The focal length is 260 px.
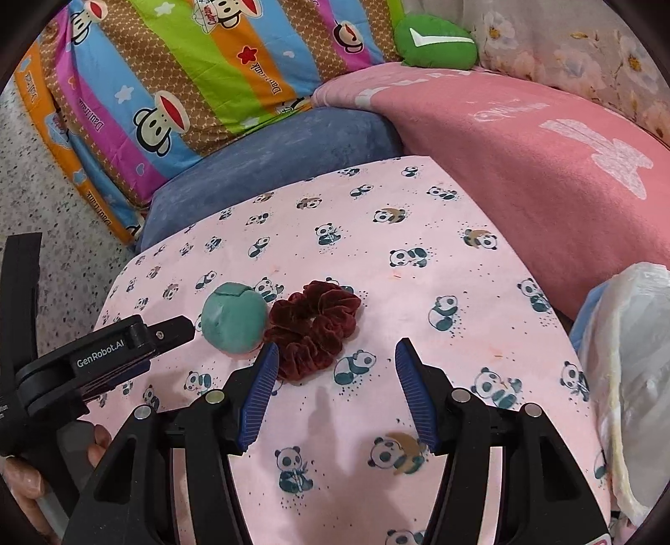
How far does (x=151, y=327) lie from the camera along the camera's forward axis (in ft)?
0.40

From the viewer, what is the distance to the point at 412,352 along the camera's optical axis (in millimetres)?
105

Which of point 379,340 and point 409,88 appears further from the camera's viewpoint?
point 409,88

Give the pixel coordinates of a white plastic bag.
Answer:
[628,377]

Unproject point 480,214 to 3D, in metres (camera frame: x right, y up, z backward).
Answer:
(0.157, 0.074, -0.245)

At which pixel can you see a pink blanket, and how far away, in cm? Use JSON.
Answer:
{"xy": [523, 167], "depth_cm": 28.1}

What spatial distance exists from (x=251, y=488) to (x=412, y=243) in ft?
0.83

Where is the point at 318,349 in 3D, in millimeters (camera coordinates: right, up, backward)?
(-13, -47, -177)

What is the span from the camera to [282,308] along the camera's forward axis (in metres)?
0.20

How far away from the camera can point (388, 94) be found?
0.52 meters

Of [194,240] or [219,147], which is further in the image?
[219,147]

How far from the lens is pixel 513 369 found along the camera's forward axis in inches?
5.62

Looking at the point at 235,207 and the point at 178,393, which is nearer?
the point at 178,393

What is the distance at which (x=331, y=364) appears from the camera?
187 mm

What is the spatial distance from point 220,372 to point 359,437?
0.14 meters

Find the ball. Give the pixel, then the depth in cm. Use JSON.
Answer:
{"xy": [234, 317], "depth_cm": 19.9}

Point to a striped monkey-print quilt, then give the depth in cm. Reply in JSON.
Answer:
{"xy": [188, 84], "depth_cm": 53.5}

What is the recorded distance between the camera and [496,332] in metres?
0.16

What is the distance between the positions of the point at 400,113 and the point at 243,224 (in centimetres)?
43.2

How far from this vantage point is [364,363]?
18.1 centimetres

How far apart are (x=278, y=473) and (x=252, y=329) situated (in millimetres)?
113

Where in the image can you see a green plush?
(435, 42)
